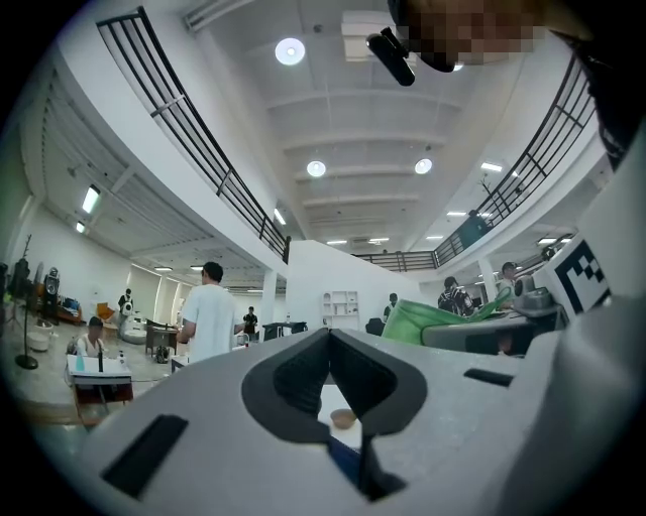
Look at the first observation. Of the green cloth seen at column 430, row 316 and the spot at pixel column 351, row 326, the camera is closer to the green cloth seen at column 430, row 316.
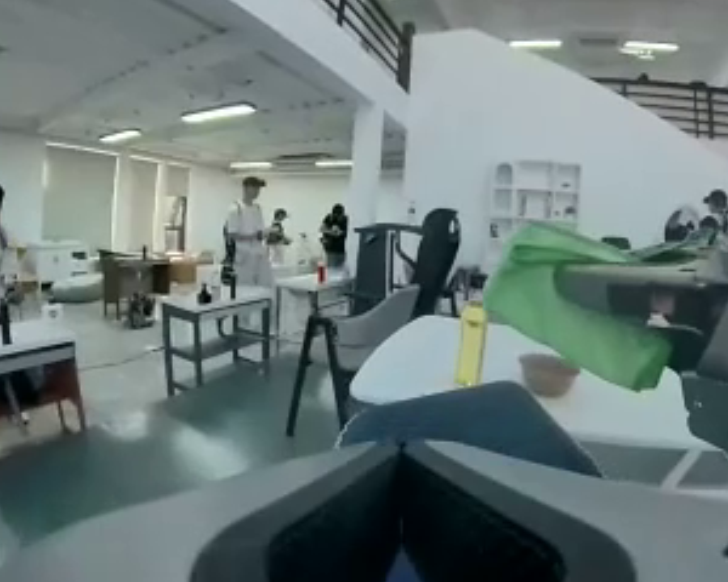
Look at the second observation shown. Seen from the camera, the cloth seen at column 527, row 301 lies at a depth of 0.8 feet.
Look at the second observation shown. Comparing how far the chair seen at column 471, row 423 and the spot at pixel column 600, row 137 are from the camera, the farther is the spot at pixel column 600, row 137.
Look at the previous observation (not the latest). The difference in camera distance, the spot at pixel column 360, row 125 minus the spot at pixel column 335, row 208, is -11.0 feet.
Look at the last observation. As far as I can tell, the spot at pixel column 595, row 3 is 16.2 feet from the camera.
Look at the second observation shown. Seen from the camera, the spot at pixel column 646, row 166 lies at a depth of 10.4 feet.
